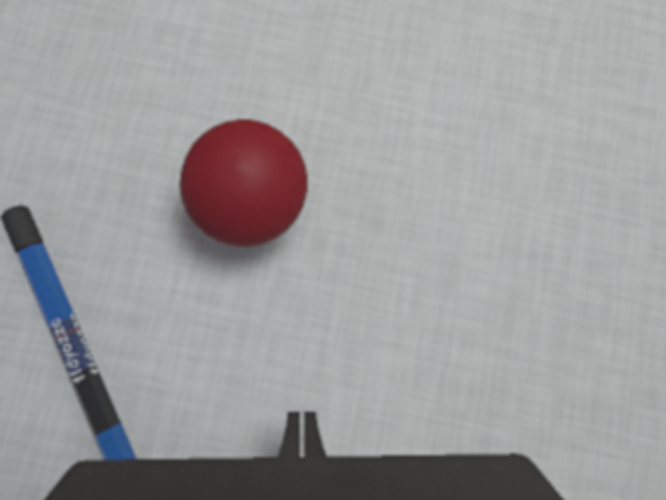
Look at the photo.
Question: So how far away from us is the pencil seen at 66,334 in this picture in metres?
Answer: 0.169 meters.

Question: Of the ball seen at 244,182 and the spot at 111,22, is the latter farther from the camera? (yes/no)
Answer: Yes

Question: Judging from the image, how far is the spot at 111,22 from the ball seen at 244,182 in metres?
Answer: It comes to 0.085 meters.

